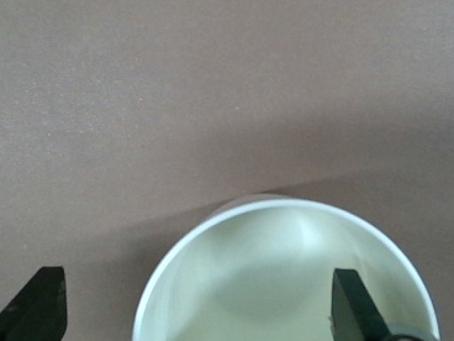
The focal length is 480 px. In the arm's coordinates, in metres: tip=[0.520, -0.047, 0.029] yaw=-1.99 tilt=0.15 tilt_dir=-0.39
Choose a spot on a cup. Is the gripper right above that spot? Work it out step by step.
Cup: pixel (233, 326)
Spot straight below the gripper: (203, 277)
Offset right in the image ≈ 0.012 m
Offset up in the image ≈ -0.020 m
Image right, in the arm's axes = (cos(yaw), sin(yaw)) = (cos(-1.99), sin(-1.99)) = (-0.407, -0.913)
Image up, in the arm's axes = (-sin(yaw), cos(yaw)) = (0.913, -0.407)
Move = offset right × image right + offset up × image up = 0.012 × (-0.407, -0.913) + (-0.020) × (0.913, -0.407) = (-0.023, -0.003) m
Target = tip + move = (0.520, -0.047) + (-0.023, -0.003) = (0.497, -0.050) m
Length of the move = √((-0.023)² + (-0.003)²) = 0.023 m
Lined up (within 0.02 m)? 0.023 ≥ 0.02, so no
